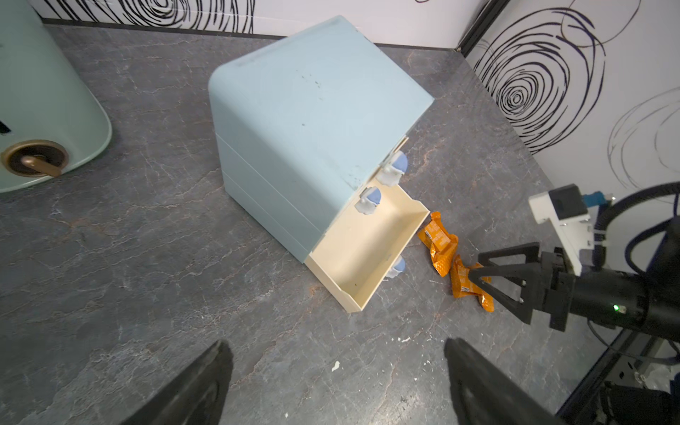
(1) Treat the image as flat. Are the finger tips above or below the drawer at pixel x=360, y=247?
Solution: Below.
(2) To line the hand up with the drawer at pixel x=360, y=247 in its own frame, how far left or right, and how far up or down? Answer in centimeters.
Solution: Right: 3.2 centimeters, then down: 10.3 centimeters.
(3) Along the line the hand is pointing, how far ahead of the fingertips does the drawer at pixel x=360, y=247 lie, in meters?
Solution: 0.220 meters.
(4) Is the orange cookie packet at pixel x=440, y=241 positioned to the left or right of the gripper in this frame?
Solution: Right.
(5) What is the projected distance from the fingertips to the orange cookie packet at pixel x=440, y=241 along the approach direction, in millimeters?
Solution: 248 millimeters.
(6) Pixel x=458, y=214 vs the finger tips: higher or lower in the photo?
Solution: Higher.
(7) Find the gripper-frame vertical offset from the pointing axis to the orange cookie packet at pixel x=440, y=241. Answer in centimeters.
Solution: Down: 11.2 centimeters.
